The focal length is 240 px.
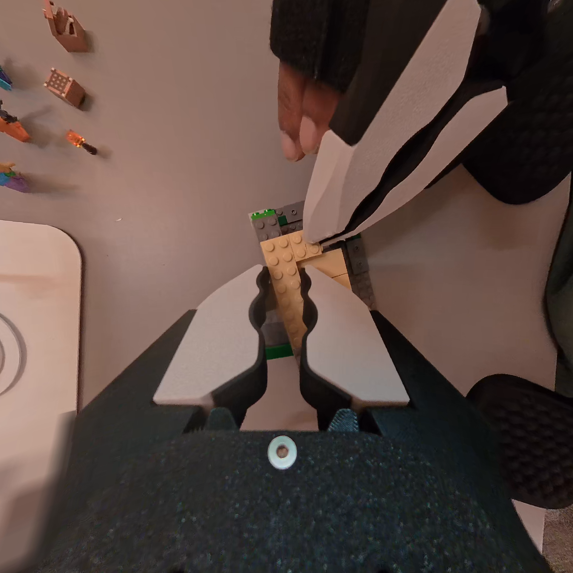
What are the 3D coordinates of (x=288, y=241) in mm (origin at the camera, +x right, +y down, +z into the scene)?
(1, -25, 135)

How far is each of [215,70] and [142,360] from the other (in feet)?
0.825

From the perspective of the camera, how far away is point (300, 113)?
10.2 centimetres

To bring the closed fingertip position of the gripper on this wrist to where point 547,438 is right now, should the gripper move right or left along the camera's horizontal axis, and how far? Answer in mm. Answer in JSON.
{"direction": "right", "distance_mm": 283}

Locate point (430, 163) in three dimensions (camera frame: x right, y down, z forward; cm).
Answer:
(6.3, -5.4, 10.5)

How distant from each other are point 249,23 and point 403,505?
1.046ft

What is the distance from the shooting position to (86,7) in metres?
0.194

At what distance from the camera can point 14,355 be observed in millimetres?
203

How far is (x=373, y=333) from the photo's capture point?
3.32 inches

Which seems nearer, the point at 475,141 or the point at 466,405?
the point at 466,405

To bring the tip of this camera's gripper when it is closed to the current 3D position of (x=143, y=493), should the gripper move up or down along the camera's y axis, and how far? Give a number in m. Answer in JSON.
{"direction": "down", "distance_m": 0.046}

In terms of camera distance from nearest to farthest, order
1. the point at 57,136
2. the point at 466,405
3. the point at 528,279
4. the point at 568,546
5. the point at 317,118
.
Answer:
the point at 466,405 → the point at 317,118 → the point at 57,136 → the point at 528,279 → the point at 568,546

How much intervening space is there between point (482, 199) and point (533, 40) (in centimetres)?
21.2

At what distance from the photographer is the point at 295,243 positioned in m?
0.134

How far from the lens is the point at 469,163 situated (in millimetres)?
237

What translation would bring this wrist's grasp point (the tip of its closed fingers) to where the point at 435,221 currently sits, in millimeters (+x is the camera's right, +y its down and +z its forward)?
(153, -57, 102)

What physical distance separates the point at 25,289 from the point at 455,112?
12.34 inches

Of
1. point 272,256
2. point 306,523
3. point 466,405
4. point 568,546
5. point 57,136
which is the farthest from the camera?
point 568,546

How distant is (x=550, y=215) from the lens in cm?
25.9

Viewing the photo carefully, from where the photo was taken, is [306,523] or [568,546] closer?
[306,523]

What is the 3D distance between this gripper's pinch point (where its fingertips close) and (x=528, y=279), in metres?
0.293

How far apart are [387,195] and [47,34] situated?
0.978ft

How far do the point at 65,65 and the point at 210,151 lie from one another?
0.128 meters

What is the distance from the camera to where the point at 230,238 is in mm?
224

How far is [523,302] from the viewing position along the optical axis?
0.265 metres

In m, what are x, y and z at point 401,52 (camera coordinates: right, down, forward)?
(0.030, -0.061, 0.063)

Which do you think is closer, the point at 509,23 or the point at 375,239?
the point at 509,23
